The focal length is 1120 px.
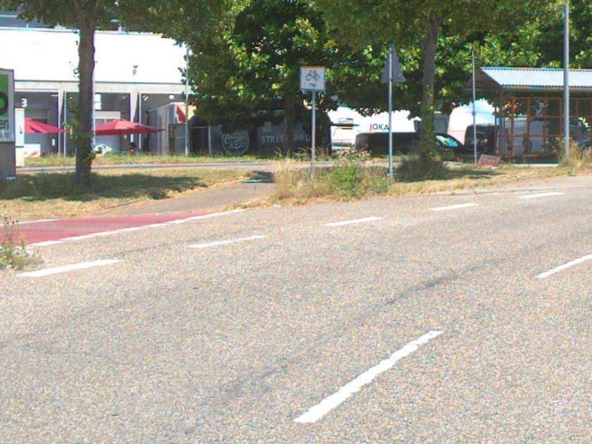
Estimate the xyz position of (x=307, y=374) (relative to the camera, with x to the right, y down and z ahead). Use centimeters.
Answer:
(8, 92, 716)

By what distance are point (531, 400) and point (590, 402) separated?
350 millimetres

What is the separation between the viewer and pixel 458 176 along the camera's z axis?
26.3 m

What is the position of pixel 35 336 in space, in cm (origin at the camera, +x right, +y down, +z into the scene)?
(-188, 79, 840)

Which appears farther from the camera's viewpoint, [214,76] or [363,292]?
[214,76]

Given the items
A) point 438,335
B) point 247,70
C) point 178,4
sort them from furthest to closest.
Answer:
point 247,70 → point 178,4 → point 438,335

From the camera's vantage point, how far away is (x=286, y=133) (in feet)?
120

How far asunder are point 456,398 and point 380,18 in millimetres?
18863

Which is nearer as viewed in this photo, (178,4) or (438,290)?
(438,290)

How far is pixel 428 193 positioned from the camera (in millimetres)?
21197

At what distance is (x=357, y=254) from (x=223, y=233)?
2876 millimetres

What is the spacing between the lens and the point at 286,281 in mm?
11137

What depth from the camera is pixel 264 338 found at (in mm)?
8253

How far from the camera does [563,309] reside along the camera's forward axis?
958 cm

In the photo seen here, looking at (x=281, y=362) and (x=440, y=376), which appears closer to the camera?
(x=440, y=376)

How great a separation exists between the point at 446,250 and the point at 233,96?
21034 mm

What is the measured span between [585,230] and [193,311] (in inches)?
330

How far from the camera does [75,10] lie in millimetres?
22834

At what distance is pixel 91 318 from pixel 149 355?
1.49 metres

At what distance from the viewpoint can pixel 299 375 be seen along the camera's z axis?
7.17 meters

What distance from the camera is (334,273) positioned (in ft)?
38.1

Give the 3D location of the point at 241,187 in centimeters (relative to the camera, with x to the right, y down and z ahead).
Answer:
(-119, -73, 2507)

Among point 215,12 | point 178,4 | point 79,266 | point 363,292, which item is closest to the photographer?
point 363,292
